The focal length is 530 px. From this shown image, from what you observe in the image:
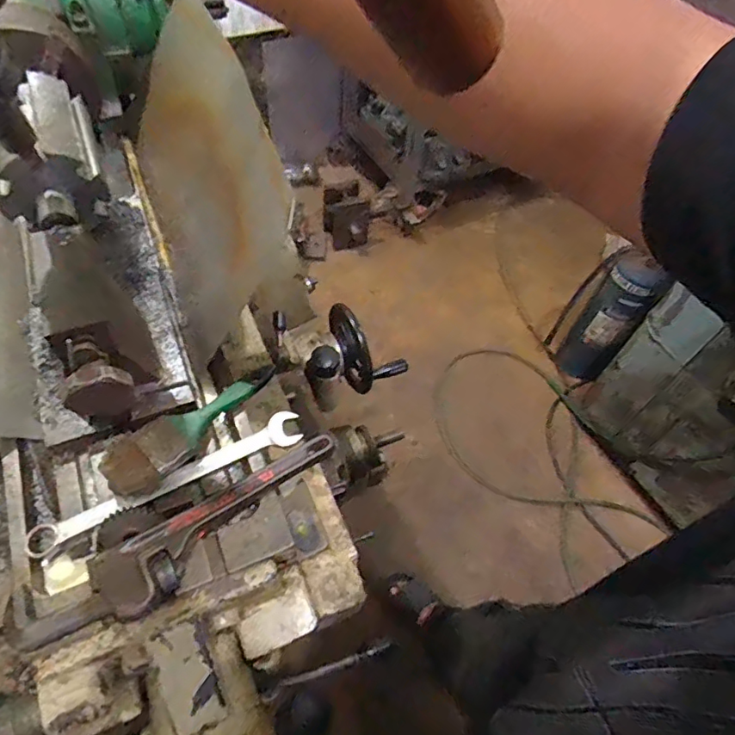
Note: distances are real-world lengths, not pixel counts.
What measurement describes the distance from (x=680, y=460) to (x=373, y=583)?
999 mm

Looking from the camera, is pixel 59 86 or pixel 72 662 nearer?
pixel 72 662

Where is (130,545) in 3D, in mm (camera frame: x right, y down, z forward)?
(-223, 167, 500)

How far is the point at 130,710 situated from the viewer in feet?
1.671

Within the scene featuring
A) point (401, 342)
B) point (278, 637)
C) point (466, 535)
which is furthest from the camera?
point (401, 342)

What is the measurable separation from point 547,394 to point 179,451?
1.706 meters

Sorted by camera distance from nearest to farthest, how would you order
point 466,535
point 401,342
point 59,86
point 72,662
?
1. point 72,662
2. point 59,86
3. point 466,535
4. point 401,342

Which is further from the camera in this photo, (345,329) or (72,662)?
(345,329)

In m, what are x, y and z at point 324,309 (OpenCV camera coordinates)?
(-0.195, -0.266, 2.428)

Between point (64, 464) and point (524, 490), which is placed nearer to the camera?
point (64, 464)

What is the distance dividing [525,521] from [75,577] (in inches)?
56.26

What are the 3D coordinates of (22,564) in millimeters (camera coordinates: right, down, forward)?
(-329, 188, 507)

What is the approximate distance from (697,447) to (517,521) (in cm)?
56.3

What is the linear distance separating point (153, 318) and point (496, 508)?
134.6 centimetres

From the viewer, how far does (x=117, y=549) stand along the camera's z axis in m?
0.497

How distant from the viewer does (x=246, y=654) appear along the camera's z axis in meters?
0.541

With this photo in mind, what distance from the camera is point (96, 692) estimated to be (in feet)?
1.599

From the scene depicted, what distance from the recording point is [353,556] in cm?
62.4

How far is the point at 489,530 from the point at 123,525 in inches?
53.43

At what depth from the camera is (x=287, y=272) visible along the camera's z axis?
98.1 cm

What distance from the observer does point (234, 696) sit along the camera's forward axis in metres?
0.517

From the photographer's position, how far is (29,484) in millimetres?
560

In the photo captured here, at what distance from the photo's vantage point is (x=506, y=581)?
1593 mm
